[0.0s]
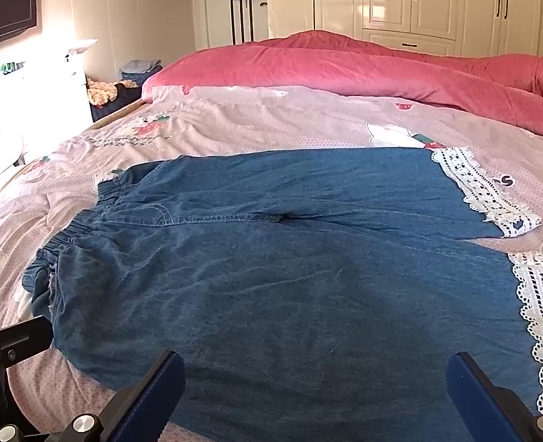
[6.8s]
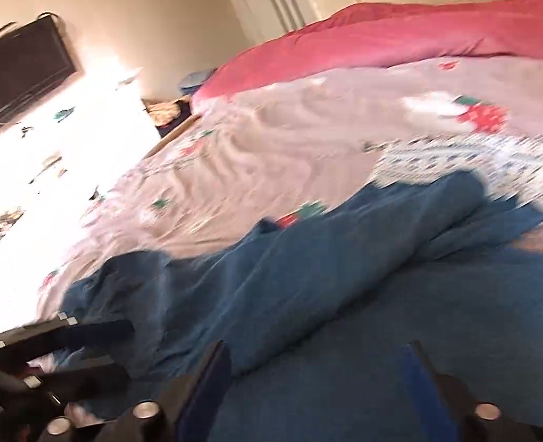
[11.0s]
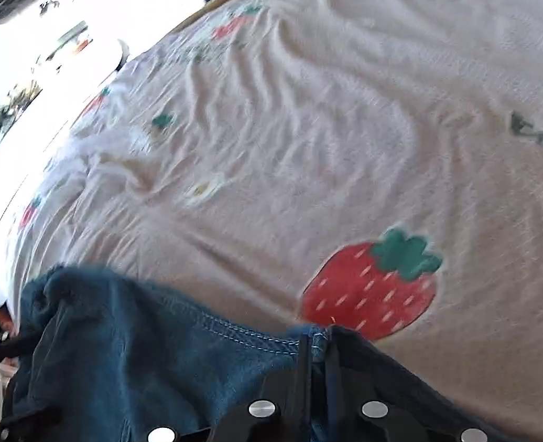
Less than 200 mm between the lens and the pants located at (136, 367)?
yes
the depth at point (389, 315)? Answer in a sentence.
Relative to the camera, point (389, 315) sits at a depth of 137 mm.
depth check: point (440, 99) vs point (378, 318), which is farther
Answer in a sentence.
Of point (440, 99) and point (378, 318), the more remote from the camera is point (440, 99).
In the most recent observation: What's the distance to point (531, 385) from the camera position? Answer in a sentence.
Relative to the camera, point (531, 385) sits at a depth of 88 mm.
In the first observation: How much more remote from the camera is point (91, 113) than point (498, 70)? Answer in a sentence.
Point (91, 113) is more remote from the camera than point (498, 70) by 765 mm.
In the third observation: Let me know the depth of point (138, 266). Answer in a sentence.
The camera is separated from point (138, 266) by 230 mm.
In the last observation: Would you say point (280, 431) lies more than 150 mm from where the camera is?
no
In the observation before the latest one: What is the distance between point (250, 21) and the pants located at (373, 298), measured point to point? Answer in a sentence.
From point (250, 21) to the pants located at (373, 298) it is 3774 mm.
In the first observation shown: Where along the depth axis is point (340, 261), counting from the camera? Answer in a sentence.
As far as I can tell, point (340, 261) is 246 mm from the camera.
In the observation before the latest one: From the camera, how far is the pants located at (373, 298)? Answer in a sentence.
The image puts the pants located at (373, 298) at a depth of 185 mm.
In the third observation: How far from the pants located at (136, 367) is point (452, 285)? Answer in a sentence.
The straight-line distance between point (452, 285) and the pants located at (136, 367) is 162 mm.
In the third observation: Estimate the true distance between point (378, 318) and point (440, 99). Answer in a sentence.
Measured in 3D, the distance from point (378, 318) to point (440, 99) is 160 mm.
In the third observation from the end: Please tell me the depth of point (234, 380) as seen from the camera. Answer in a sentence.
The distance between the camera and point (234, 380) comes out to 172 mm.
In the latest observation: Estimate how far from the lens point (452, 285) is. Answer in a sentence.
The z-distance from the camera to point (452, 285) is 130 mm.
